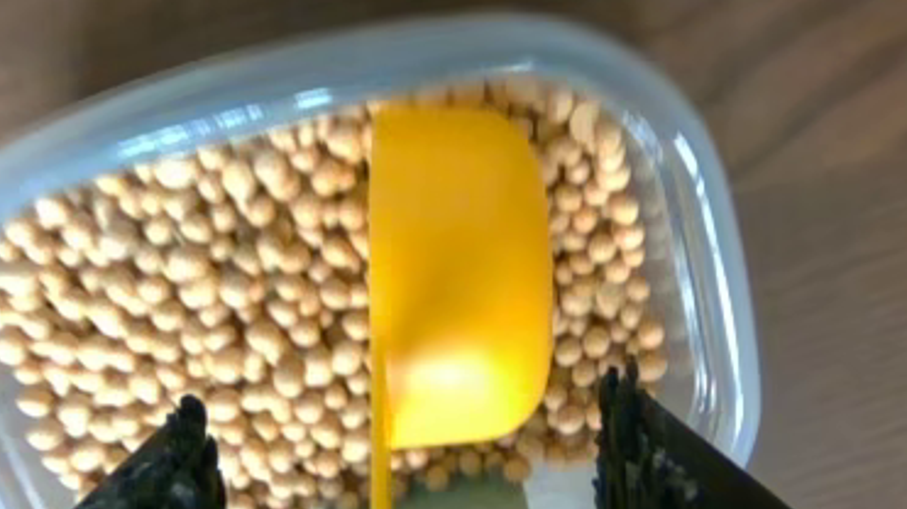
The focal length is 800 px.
Looking at the gripper, is the scoop at x=458, y=204 off to its left or its right?
Relative to my fingers, the scoop at x=458, y=204 is on my right.
How far to go forward till I'm level with the scoop at x=458, y=204?
The gripper's remaining advance to be level with the scoop at x=458, y=204 is 4.5 centimeters.
For the tool to point directly at the scoop at x=458, y=204, does it move up or down in the camera picture?
Aiming the end effector at the scoop at x=458, y=204 requires, in the camera image, a move up.
